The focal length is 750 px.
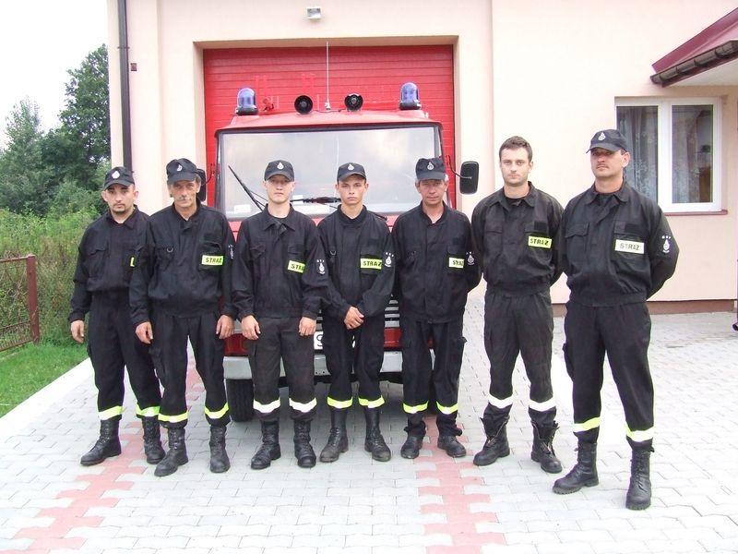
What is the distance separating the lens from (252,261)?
198 inches

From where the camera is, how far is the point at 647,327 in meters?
4.40

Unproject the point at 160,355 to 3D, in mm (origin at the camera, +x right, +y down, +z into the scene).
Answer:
(-1410, 532, 5062)

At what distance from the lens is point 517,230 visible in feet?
16.0

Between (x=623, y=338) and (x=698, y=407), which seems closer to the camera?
(x=623, y=338)

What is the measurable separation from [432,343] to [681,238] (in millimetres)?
6459

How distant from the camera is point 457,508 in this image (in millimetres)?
4402

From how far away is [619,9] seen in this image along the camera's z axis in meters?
10.3

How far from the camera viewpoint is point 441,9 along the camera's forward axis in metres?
10.5

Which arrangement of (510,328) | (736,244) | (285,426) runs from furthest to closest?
(736,244) → (285,426) → (510,328)

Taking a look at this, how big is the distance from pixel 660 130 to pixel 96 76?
2028 inches

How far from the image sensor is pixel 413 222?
5270mm

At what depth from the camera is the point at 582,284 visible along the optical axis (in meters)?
4.49

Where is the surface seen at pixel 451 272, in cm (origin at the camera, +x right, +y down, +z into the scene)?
(57, -3, 516)

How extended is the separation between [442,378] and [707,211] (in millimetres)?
6939

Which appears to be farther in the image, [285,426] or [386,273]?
[285,426]

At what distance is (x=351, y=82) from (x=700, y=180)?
5.21m

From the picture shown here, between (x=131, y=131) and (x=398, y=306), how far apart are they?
21.5ft

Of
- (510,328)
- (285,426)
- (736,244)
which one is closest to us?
(510,328)

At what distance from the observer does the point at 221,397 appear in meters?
5.15

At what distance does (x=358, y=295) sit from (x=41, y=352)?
5671mm

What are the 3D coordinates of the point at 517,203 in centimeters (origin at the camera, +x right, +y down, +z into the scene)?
(97, -48, 488)

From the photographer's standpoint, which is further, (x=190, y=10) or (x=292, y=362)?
(x=190, y=10)
